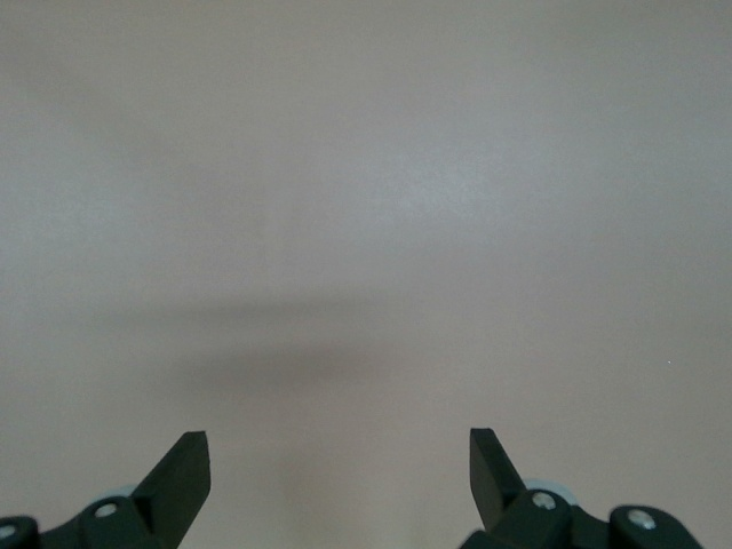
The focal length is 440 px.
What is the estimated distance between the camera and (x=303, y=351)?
643 millimetres

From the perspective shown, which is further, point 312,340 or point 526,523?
point 312,340

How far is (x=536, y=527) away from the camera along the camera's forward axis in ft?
0.314

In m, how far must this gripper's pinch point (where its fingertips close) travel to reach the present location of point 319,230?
0.479

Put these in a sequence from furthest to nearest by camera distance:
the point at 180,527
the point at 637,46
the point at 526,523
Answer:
1. the point at 637,46
2. the point at 180,527
3. the point at 526,523

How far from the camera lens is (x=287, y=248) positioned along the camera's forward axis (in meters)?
0.627

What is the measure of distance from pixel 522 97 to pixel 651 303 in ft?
1.122

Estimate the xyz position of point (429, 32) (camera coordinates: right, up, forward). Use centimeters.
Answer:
(8.1, 32.7, 59.0)

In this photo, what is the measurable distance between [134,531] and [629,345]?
685mm

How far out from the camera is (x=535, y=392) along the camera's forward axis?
2.104ft

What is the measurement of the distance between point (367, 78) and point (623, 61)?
34.5cm

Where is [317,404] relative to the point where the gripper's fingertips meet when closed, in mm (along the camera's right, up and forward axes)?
(-65, -129, 488)

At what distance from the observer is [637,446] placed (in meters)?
0.647

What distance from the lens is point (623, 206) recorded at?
0.609 meters

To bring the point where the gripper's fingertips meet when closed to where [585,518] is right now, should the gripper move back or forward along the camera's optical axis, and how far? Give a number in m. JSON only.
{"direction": "back", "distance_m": 0.059}

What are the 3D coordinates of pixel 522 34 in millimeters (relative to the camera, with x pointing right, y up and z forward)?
(205, 323, 587)

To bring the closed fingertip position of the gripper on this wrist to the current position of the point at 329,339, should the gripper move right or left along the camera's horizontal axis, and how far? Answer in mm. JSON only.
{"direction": "left", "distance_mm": 45}

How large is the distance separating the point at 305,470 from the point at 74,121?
0.601 meters

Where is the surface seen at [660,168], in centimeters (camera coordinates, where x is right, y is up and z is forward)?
(40.1, 14.8, 60.2)

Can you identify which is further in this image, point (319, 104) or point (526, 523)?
point (319, 104)

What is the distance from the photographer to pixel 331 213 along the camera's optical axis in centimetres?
62.0

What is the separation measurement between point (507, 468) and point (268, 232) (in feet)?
1.794

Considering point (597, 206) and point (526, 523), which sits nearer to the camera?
point (526, 523)

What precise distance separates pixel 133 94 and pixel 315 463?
590 mm

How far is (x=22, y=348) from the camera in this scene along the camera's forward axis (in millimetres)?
653

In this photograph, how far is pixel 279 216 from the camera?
0.622 m

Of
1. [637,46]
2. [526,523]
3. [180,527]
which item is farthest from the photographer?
[637,46]
